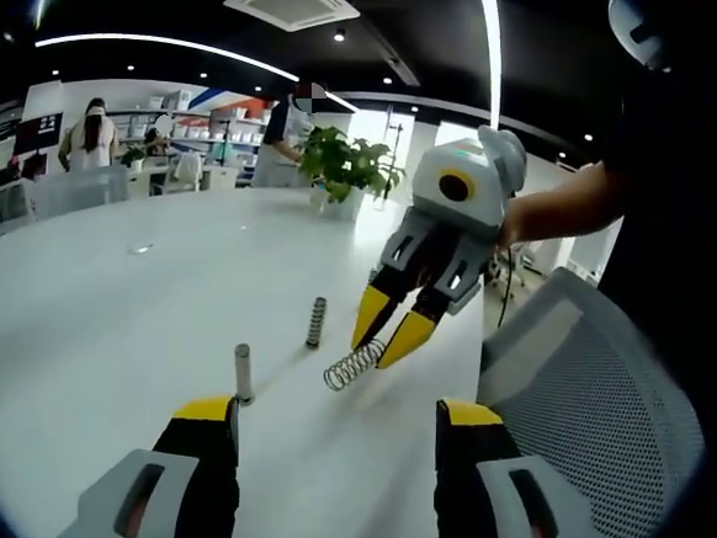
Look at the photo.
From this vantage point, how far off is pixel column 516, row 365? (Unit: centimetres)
27.8 centimetres
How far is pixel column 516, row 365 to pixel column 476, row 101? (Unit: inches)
207.7 inches
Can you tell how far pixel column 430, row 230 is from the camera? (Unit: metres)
0.211 metres
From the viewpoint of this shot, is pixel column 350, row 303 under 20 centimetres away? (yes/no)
No
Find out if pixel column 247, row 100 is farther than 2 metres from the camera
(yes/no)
Yes
